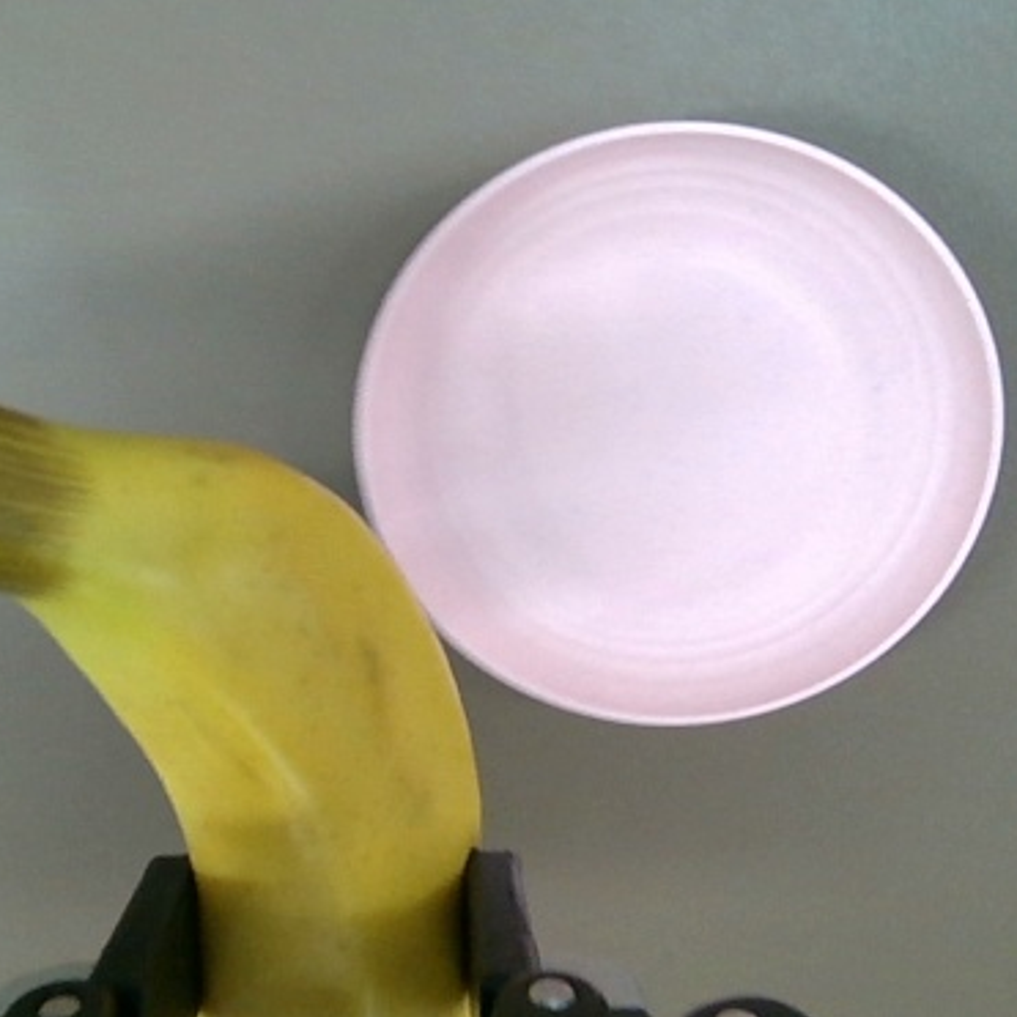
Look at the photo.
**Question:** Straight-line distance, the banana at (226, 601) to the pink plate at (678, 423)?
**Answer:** 0.243 meters

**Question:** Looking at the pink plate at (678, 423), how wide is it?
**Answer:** 0.198 meters

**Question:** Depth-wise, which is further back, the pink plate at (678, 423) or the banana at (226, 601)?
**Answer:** the pink plate

